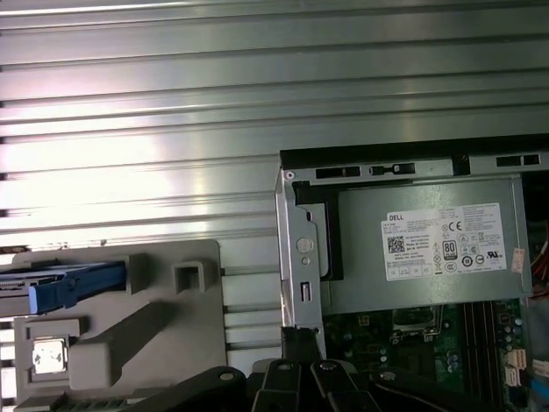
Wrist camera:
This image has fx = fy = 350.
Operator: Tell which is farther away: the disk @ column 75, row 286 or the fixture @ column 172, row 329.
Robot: The fixture is further away.
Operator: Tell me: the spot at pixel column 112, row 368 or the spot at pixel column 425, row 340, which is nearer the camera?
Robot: The spot at pixel column 112, row 368, I think.
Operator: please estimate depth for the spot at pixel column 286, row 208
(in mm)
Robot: It's about 204 mm away.
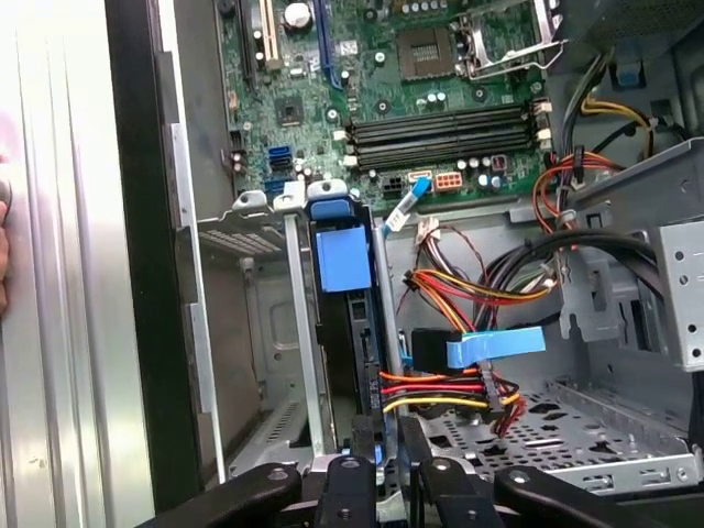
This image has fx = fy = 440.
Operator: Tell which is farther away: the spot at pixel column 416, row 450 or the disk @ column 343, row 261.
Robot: The disk @ column 343, row 261 is further away.
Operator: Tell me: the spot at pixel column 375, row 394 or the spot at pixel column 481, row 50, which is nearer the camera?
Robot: The spot at pixel column 375, row 394, I think.
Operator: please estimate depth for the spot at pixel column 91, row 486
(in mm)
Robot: It's about 342 mm away.
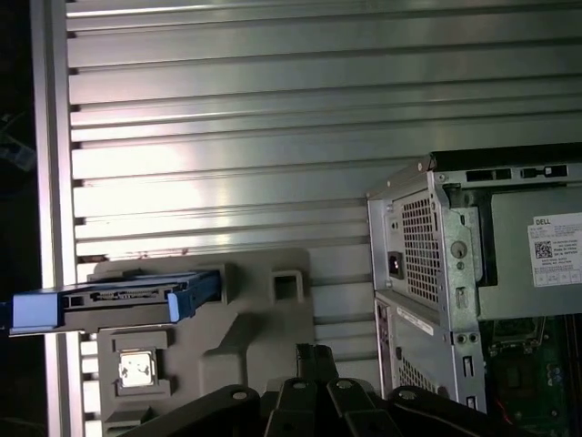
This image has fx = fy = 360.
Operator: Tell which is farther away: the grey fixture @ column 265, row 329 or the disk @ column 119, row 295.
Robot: The grey fixture is further away.
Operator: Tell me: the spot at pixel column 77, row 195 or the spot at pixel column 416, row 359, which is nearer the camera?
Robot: The spot at pixel column 416, row 359, I think.
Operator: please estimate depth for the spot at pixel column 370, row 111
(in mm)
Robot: It's about 381 mm away.
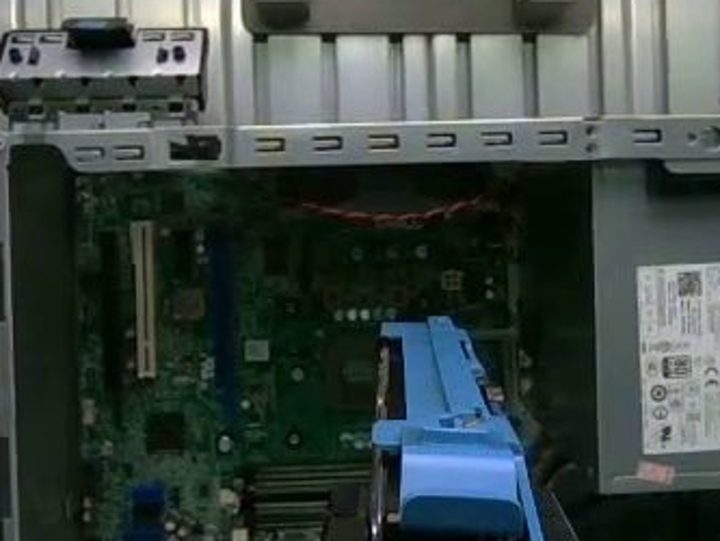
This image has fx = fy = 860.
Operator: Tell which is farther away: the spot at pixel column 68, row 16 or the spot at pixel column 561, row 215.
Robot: The spot at pixel column 68, row 16 is further away.
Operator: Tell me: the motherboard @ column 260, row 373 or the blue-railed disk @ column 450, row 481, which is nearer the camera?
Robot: The blue-railed disk, I think.
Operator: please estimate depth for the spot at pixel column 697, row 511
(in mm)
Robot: It's about 510 mm away.
